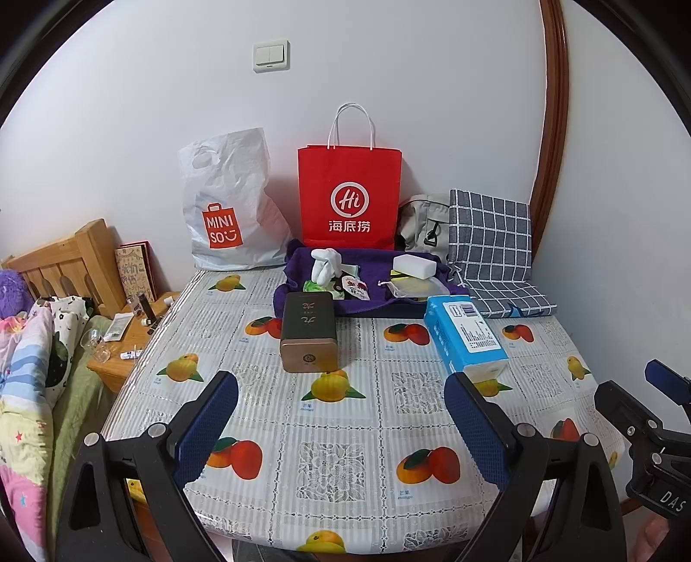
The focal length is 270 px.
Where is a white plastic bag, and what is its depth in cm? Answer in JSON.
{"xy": [238, 229], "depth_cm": 51.4}
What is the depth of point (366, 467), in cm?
27.2
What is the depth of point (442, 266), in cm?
56.6
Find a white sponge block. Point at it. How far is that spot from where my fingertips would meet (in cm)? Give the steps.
Where the fingertips would meet: at (340, 369), depth ≈ 13.1 cm
White sponge block: at (421, 268), depth ≈ 51.1 cm
Ahead = object depth − fingertip depth = 51.1 − 13.1 = 38.0 cm
Right of the fingertips ≈ 16.0 cm
Down from the fingertips ≈ -9.9 cm
Distance = √(ahead² + right² + down²) = √(38.0² + 16.0² + (-9.9)²) = 42.4 cm
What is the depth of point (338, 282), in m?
0.517
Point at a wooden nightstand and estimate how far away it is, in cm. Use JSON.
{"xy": [118, 375], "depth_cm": 52.9}
